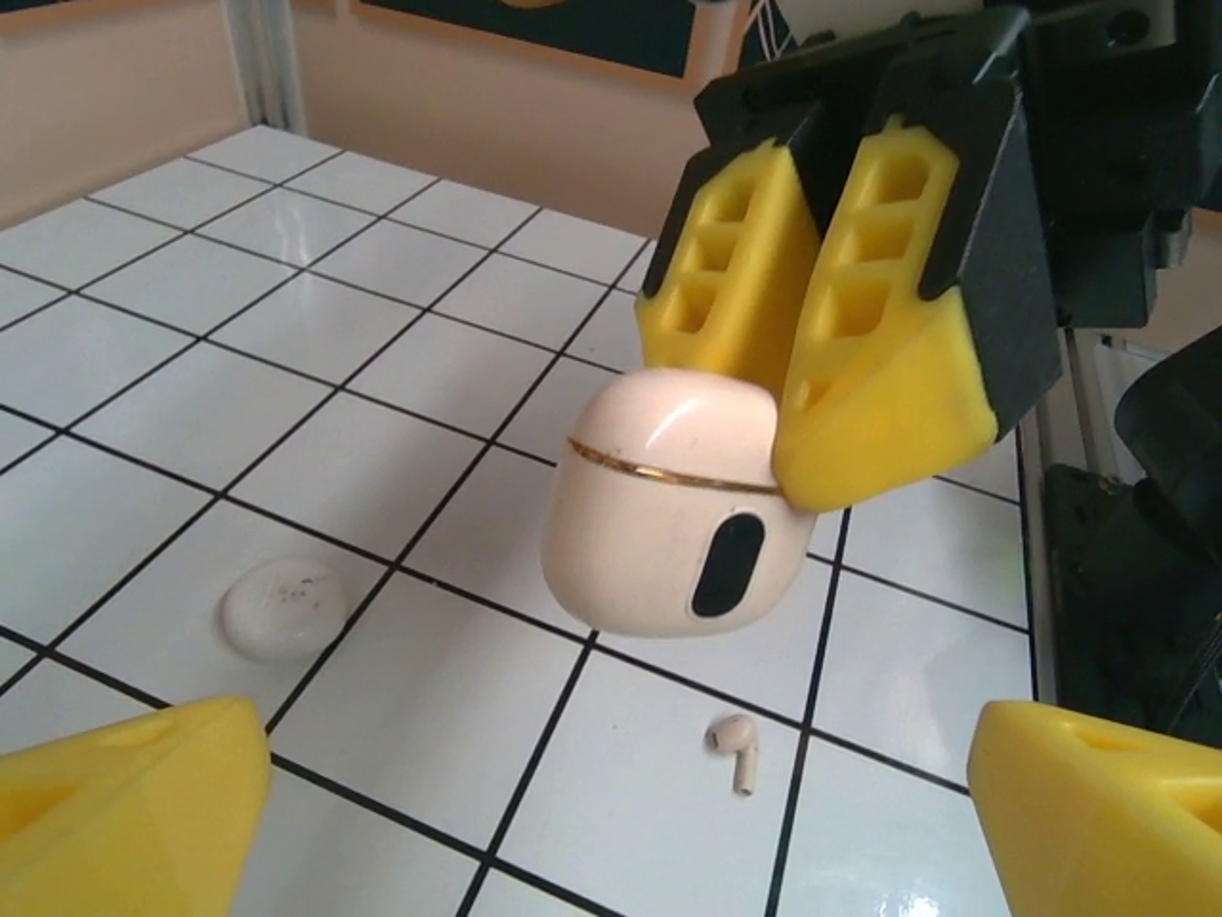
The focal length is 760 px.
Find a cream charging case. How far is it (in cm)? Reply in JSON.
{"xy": [673, 535], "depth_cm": 11.5}
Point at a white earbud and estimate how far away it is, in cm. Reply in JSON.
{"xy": [732, 736], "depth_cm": 31.1}
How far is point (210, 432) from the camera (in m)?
0.406
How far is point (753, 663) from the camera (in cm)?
34.3
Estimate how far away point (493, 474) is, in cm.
41.0
